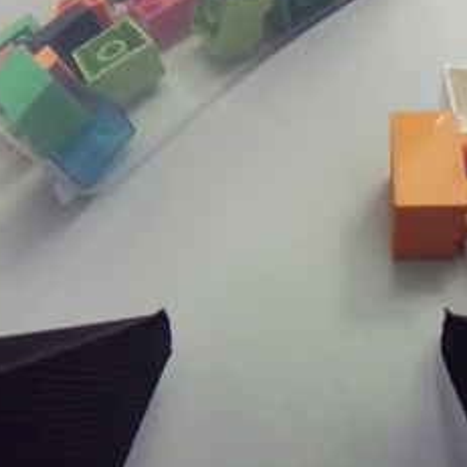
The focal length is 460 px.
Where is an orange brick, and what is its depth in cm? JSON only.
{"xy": [433, 189], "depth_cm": 11.1}
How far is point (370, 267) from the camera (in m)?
0.14
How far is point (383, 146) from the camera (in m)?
0.16
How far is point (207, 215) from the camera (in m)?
0.15
